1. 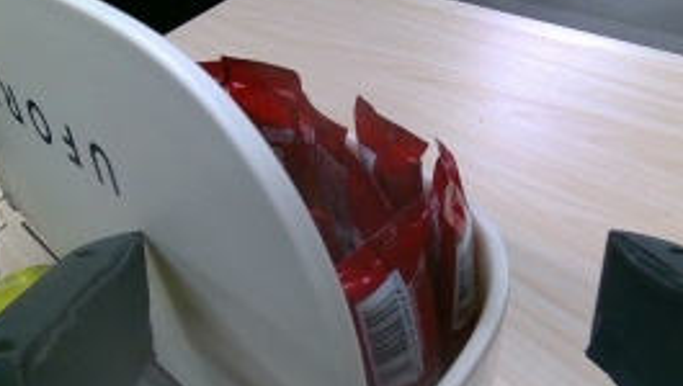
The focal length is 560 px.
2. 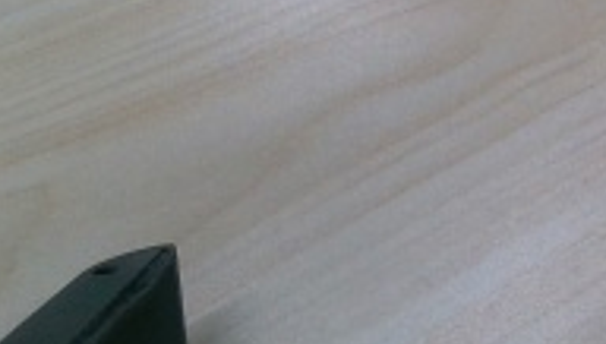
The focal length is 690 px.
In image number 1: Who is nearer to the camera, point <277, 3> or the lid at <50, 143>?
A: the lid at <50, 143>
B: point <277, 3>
A
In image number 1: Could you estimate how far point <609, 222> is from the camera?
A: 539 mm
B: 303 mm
B
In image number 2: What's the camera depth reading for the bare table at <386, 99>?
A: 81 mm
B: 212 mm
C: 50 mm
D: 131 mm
D
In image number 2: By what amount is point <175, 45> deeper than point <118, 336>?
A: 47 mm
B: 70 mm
B
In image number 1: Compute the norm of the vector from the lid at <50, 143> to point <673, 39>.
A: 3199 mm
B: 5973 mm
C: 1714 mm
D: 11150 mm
C
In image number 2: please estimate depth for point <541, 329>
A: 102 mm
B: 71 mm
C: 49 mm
A
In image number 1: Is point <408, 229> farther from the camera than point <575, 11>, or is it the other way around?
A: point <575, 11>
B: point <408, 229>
A
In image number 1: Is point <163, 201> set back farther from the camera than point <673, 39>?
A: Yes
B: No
B
